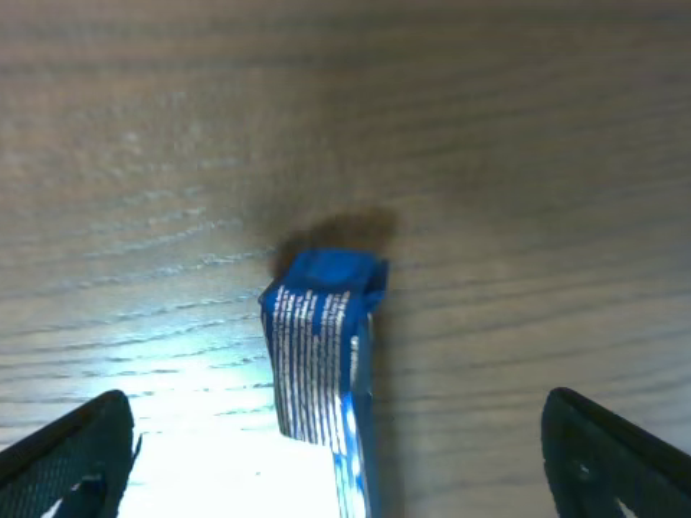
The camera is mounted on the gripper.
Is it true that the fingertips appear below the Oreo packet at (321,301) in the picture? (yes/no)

yes

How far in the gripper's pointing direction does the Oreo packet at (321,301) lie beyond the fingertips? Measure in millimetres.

27 millimetres

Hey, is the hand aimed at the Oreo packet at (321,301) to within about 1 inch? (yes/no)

yes

